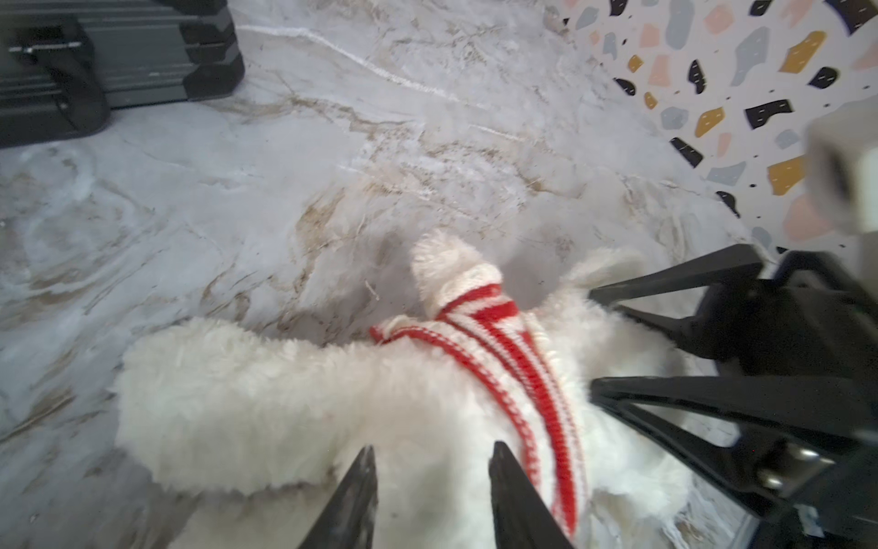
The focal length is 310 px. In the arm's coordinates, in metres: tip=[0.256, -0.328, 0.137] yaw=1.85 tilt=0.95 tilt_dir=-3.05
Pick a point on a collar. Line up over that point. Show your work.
Collar: pixel (499, 333)
Going straight down, the gripper lands at: (415, 466)
Offset right in the image ≈ 0.036 m
Offset up in the image ≈ 0.049 m
Image right, in the arm's axes = (cos(yaw), sin(yaw)) = (cos(1.85), sin(1.85)) = (-0.276, 0.961)
Image up, in the arm's axes = (-sin(yaw), cos(yaw)) = (-0.961, -0.276)
Move = offset right × image right + offset up × image up = 0.036 × (-0.276, 0.961) + 0.049 × (-0.961, -0.276) = (-0.057, 0.021) m
Target = tip + move = (0.256, -0.328) + (-0.057, 0.021) = (0.199, -0.307) m
Distance to move = √((-0.057)² + 0.021²) = 0.061 m
Lined up to begin with (within 0.02 m)? 0.061 ≥ 0.02, so no
